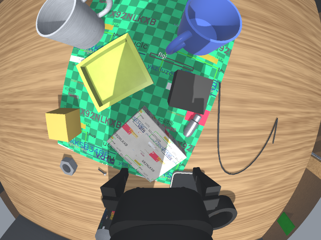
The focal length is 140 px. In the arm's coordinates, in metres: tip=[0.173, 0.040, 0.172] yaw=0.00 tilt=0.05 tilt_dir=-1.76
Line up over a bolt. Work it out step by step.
Bolt: at (102, 172)
Spot straight below the gripper: (160, 143)
Offset right in the image ≈ -0.133 m
Offset up in the image ≈ -0.089 m
Image right, in the arm's axes = (cos(yaw), sin(yaw)) = (cos(0.00), sin(0.00)) = (1.000, 0.000)
Image up, in the arm's axes = (-sin(yaw), cos(yaw)) = (0.000, 1.000)
Move = offset right * image right + offset up * image up = -0.133 * (1.000, 0.000) + (-0.089) * (0.000, 1.000) = (-0.133, -0.089) m
New position = tip + move = (0.173, 0.040) + (-0.133, -0.089) = (0.040, -0.049) m
Distance to move = sqrt((-0.133)^2 + (-0.089)^2) = 0.160 m
Lined up to begin with (within 0.02 m)? 0.160 >= 0.02, so no
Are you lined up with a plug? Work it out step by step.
Plug: at (192, 125)
Spot straight below the gripper: (160, 143)
Offset right in the image ≈ 0.055 m
Offset up in the image ≈ 0.025 m
Image right, in the arm's axes = (cos(yaw), sin(yaw)) = (cos(0.00), sin(0.00)) = (1.000, 0.000)
Image up, in the arm's axes = (-sin(yaw), cos(yaw)) = (0.000, 1.000)
Move = offset right * image right + offset up * image up = 0.055 * (1.000, 0.000) + 0.025 * (0.000, 1.000) = (0.055, 0.025) m
New position = tip + move = (0.173, 0.040) + (0.055, 0.025) = (0.228, 0.065) m
Distance to move = sqrt(0.055^2 + 0.025^2) = 0.060 m
Lined up (within 0.02 m)? 0.060 >= 0.02, so no
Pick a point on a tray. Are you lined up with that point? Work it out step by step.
Tray: at (114, 73)
Spot straight below the gripper: (160, 143)
Offset right in the image ≈ -0.082 m
Offset up in the image ≈ 0.119 m
Image right, in the arm's axes = (cos(yaw), sin(yaw)) = (cos(0.00), sin(0.00)) = (1.000, 0.000)
Image up, in the arm's axes = (-sin(yaw), cos(yaw)) = (0.000, 1.000)
Move = offset right * image right + offset up * image up = -0.082 * (1.000, 0.000) + 0.119 * (0.000, 1.000) = (-0.082, 0.119) m
New position = tip + move = (0.173, 0.040) + (-0.082, 0.119) = (0.091, 0.159) m
Distance to move = sqrt((-0.082)^2 + 0.119^2) = 0.145 m
Lined up (within 0.02 m)? 0.145 >= 0.02, so no
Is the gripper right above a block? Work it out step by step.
Block: at (189, 92)
Spot straight below the gripper: (160, 143)
Offset right in the image ≈ 0.041 m
Offset up in the image ≈ 0.086 m
Image right, in the arm's axes = (cos(yaw), sin(yaw)) = (cos(0.00), sin(0.00)) = (1.000, 0.000)
Image up, in the arm's axes = (-sin(yaw), cos(yaw)) = (0.000, 1.000)
Move = offset right * image right + offset up * image up = 0.041 * (1.000, 0.000) + 0.086 * (0.000, 1.000) = (0.041, 0.086) m
New position = tip + move = (0.173, 0.040) + (0.041, 0.086) = (0.214, 0.126) m
Distance to move = sqrt(0.041^2 + 0.086^2) = 0.095 m
Lined up (within 0.02 m)? 0.095 >= 0.02, so no
